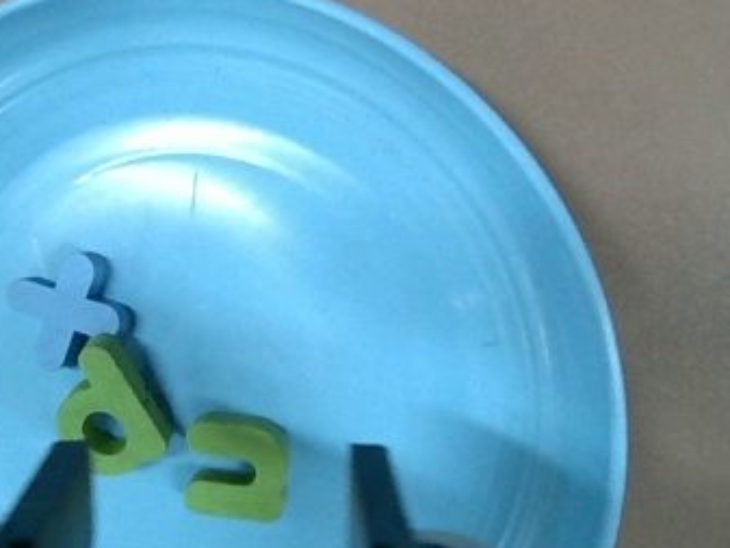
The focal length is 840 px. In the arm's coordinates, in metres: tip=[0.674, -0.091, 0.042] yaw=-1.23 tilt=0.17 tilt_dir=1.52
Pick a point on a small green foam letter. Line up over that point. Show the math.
Small green foam letter: pixel (250, 492)
Going straight down, the gripper lands at: (248, 459)
Offset right in the image ≈ 0.000 m
Offset up in the image ≈ -0.008 m
Image right, in the arm's axes = (cos(yaw), sin(yaw)) = (cos(-1.23), sin(-1.23)) = (0.334, -0.942)
Image up, in the arm's axes = (-sin(yaw), cos(yaw)) = (0.942, 0.334)
Move = offset right × image right + offset up × image up = 0.000 × (0.334, -0.942) + (-0.008) × (0.942, 0.334) = (-0.008, -0.003) m
New position = tip + move = (0.674, -0.091) + (-0.008, -0.003) = (0.666, -0.094) m
Length of the move = √((-0.008)² + (-0.003)²) = 0.009 m
Lined up before moving (within 0.02 m)? 0.009 < 0.02, so yes
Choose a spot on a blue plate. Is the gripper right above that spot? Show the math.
Blue plate: pixel (345, 256)
Going straight down, the gripper lands at: (248, 459)
Offset right in the image ≈ 0.023 m
Offset up in the image ≈ 0.048 m
Image right, in the arm's axes = (cos(yaw), sin(yaw)) = (cos(-1.23), sin(-1.23)) = (0.334, -0.942)
Image up, in the arm's axes = (-sin(yaw), cos(yaw)) = (0.942, 0.334)
Move = offset right × image right + offset up × image up = 0.023 × (0.334, -0.942) + 0.048 × (0.942, 0.334) = (0.053, -0.006) m
New position = tip + move = (0.674, -0.091) + (0.053, -0.006) = (0.727, -0.097) m
Length of the move = √(0.053² + (-0.006)²) = 0.053 m
Lined up (within 0.02 m)? 0.053 ≥ 0.02, so no
